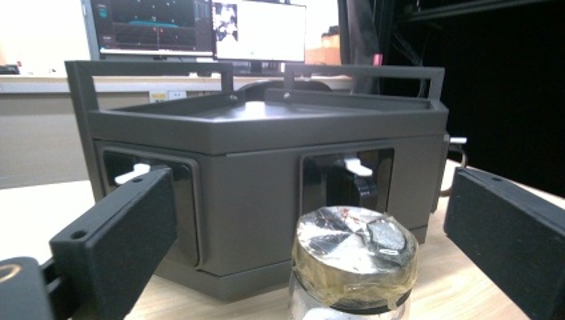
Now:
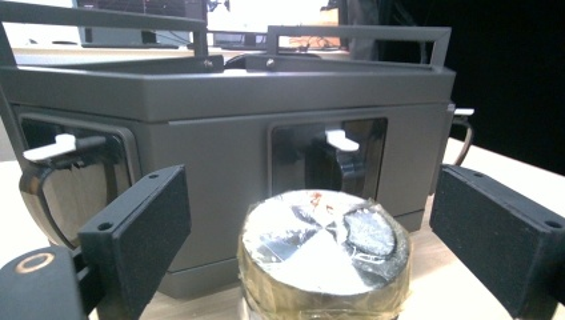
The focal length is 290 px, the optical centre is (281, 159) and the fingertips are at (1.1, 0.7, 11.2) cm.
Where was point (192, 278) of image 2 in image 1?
[235, 282]
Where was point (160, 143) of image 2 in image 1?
[220, 171]
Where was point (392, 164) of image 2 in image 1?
[398, 186]
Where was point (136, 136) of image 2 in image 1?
[200, 165]
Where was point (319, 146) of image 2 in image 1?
[339, 171]
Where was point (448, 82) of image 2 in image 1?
[443, 117]
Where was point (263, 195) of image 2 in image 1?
[295, 211]
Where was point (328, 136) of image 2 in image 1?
[347, 164]
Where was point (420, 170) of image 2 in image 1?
[422, 190]
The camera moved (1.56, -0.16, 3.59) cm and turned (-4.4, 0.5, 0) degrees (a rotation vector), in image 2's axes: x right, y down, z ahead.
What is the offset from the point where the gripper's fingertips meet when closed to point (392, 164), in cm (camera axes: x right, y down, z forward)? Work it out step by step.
Match in image 1: (398, 186)
Lens distortion: small
Without the rotation = (398, 186) rotated by (4.4, -0.5, 0) degrees = (395, 164)
Parallax in x = 395 − 392 = 3 px, too small to triangulate
Depth by eye ≈ 21.6 cm
Right of the camera = (x − centre x) × depth ÷ focal length = (392 − 281) × 21.6 ÷ 290 = 8.3 cm
Down from the camera = (y − centre y) × depth ÷ focal length = (164 − 159) × 21.6 ÷ 290 = 0.4 cm
Offset = (right, down, depth) − fingertips = (8.3, 0.4, 21.6) − (1.1, 0.7, 11.2) = (7.2, -0.3, 10.4) cm
Is that point where the fingertips would close? no
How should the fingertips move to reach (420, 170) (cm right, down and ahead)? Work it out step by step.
Match in image 1: (422, 190)
Lens distortion: small
Without the rotation = (422, 190) rotated by (4.4, -0.5, 0) degrees = (418, 168)
Parallax in x = 418 − 420 = -2 px, too small to triangulate
Depth by eye ≈ 23.2 cm
Right of the camera = (x − centre x) × depth ÷ focal length = (420 − 281) × 23.2 ÷ 290 = 11.1 cm
Down from the camera = (y − centre y) × depth ÷ focal length = (170 − 159) × 23.2 ÷ 290 = 0.9 cm
Offset = (right, down, depth) − fingertips = (11.1, 0.9, 23.2) − (1.1, 0.7, 11.2) = (10.0, 0.2, 12.0) cm
Is that point where the fingertips would close? no
